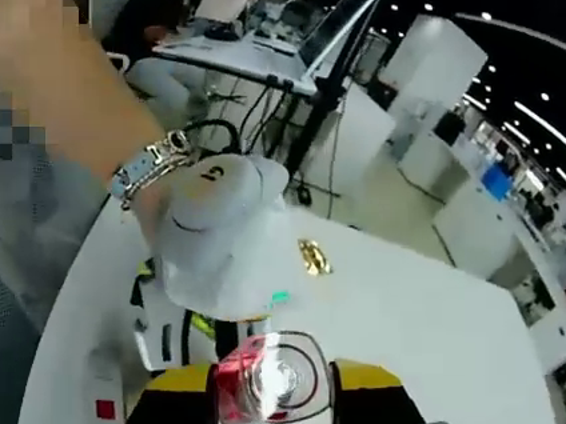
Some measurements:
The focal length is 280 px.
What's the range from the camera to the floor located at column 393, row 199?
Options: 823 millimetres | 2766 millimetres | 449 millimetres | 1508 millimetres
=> 2766 millimetres
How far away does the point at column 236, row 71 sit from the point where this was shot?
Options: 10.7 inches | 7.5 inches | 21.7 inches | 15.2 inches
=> 15.2 inches
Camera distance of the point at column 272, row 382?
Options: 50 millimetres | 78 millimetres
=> 78 millimetres
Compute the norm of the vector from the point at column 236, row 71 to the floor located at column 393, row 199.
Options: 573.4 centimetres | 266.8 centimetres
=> 266.8 centimetres
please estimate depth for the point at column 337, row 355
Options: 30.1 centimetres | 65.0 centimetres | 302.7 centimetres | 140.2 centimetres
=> 30.1 centimetres
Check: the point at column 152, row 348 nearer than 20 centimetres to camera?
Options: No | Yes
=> Yes
